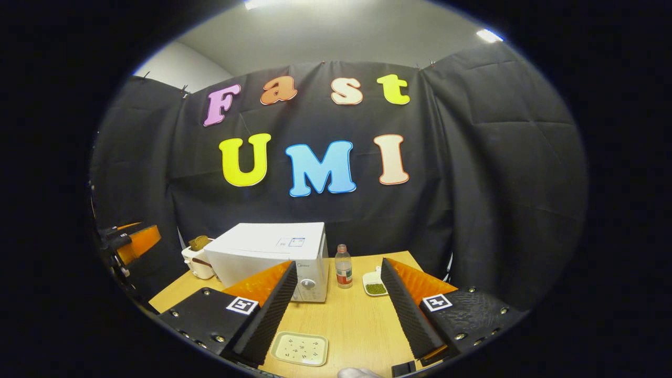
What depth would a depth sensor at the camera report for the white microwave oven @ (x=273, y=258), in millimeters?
395mm.
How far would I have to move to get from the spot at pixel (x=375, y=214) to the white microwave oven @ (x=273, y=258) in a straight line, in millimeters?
579mm.
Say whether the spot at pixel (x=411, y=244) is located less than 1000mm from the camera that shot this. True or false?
True.
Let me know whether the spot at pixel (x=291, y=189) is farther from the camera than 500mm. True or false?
True.
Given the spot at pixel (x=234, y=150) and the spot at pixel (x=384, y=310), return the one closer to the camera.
The spot at pixel (x=384, y=310).
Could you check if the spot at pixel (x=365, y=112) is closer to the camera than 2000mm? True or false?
True.
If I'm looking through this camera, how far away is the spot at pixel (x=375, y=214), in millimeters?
836mm.
